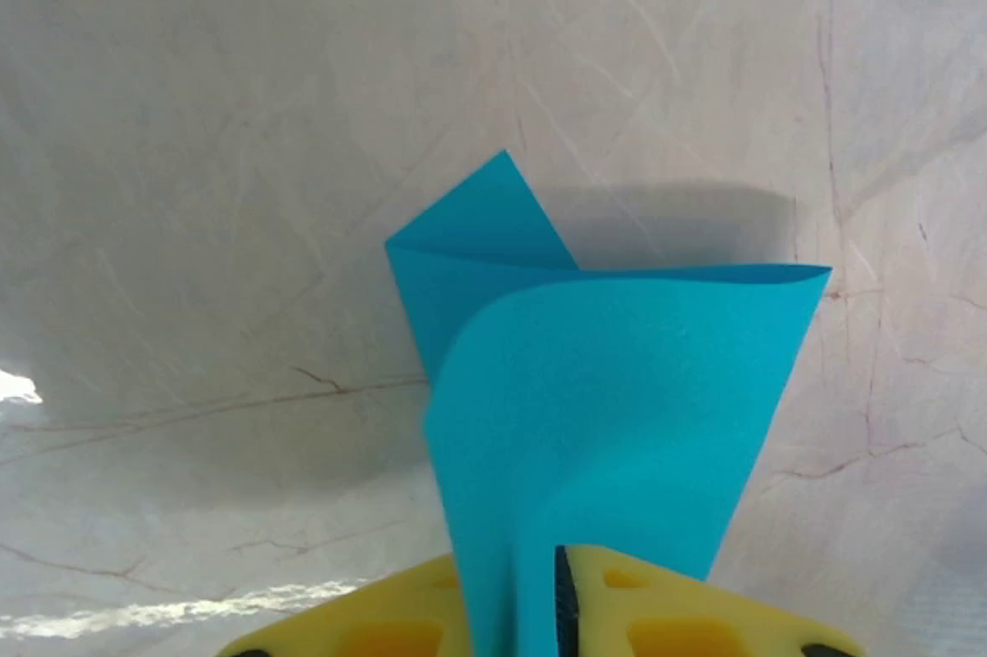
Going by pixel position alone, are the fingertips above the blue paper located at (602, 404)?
no
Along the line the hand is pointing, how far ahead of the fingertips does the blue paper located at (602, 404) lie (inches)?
1.1
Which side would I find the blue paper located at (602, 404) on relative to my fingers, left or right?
right
